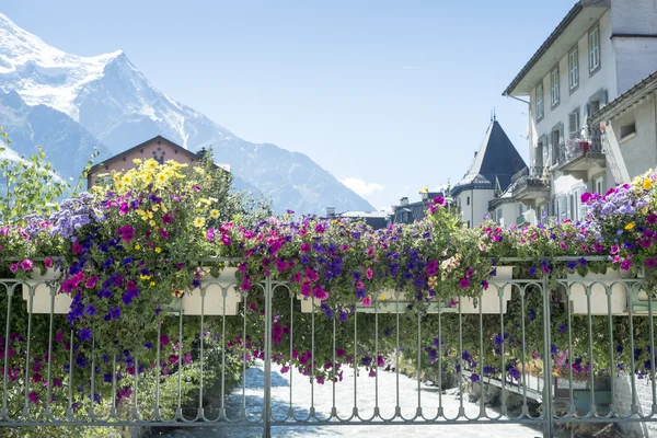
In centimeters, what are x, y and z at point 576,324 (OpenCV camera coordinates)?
(187, 80, 577)

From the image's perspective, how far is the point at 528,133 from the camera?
3178 cm

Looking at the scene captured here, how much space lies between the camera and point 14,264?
208 inches

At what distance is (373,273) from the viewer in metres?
5.34

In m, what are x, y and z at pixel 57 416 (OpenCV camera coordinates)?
(-2.67, 1.95, 7.52)

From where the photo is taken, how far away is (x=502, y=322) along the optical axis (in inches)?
214

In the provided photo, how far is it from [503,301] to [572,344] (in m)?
0.72

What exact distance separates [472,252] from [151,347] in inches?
93.9

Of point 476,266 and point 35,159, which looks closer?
point 476,266

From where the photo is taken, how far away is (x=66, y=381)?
227 inches

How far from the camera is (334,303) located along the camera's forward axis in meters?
5.38

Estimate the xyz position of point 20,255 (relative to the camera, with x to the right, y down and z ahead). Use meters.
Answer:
(-2.17, 0.26, 5.38)

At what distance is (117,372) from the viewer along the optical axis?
5.50 metres

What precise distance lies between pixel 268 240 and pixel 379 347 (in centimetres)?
124

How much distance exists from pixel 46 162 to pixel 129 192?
8707mm

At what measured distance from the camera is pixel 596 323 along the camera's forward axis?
18.9 ft

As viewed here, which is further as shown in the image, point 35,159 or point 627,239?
point 35,159

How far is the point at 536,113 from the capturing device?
98.5 feet

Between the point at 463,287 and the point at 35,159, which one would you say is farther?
the point at 35,159

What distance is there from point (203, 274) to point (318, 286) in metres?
0.83

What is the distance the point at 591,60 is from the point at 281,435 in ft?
46.4
